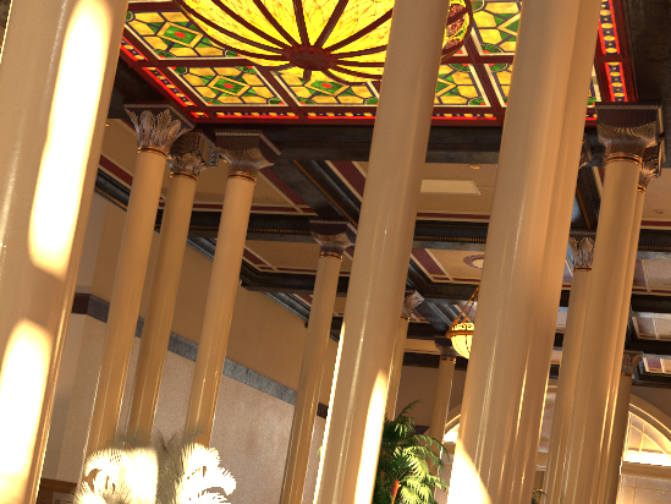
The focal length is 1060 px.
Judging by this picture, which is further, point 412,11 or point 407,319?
point 407,319

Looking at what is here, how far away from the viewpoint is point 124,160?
1653 cm

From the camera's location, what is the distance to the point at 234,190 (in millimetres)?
13601

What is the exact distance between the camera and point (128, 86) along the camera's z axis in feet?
43.2

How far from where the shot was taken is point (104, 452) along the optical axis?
12.1 meters

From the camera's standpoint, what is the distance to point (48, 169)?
130 inches

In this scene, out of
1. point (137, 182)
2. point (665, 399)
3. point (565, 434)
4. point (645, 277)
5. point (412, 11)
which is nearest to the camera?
point (412, 11)

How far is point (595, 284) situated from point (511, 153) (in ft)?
15.8

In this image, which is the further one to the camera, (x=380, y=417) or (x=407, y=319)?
(x=407, y=319)

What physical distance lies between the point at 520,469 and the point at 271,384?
17.6 m

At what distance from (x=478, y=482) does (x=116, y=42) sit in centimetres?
344

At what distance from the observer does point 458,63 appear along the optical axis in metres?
11.5

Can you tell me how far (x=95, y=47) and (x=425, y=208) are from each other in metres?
13.3

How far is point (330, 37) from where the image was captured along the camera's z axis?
33.7 feet

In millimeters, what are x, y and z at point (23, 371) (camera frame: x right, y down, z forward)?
(-923, 356, 3163)

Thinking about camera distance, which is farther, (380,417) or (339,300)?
(339,300)

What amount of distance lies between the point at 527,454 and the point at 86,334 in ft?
38.2

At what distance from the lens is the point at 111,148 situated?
1607cm

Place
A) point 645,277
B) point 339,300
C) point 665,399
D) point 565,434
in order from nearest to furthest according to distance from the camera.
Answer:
point 565,434 → point 645,277 → point 339,300 → point 665,399

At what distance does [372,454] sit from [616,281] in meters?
5.35

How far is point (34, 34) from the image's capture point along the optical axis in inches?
133

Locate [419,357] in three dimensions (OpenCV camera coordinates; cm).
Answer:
(232, 284, 2847)

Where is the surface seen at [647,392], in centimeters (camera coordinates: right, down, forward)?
(807, 357, 2699)
